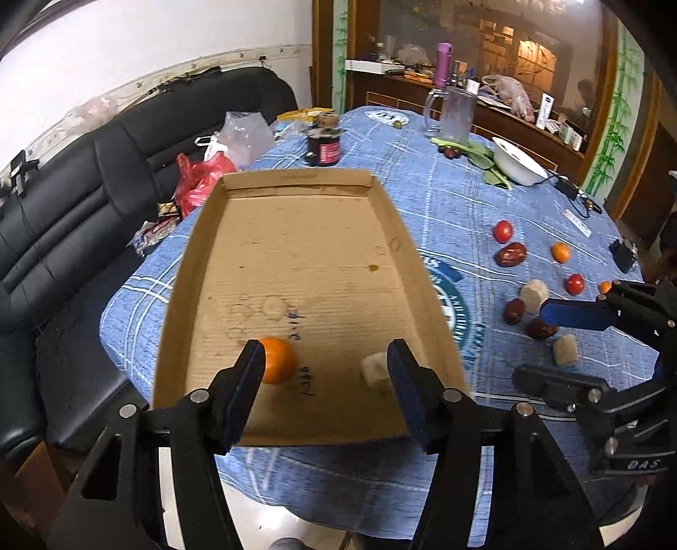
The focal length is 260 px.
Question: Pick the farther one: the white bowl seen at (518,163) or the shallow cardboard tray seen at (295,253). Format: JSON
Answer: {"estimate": "white bowl"}

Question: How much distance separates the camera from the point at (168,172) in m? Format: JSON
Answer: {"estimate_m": 0.828}

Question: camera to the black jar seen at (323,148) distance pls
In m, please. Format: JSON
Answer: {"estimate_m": 0.384}

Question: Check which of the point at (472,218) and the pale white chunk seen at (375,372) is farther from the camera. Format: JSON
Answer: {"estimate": "point at (472,218)"}

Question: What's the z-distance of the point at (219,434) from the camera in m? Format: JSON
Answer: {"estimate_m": 0.062}

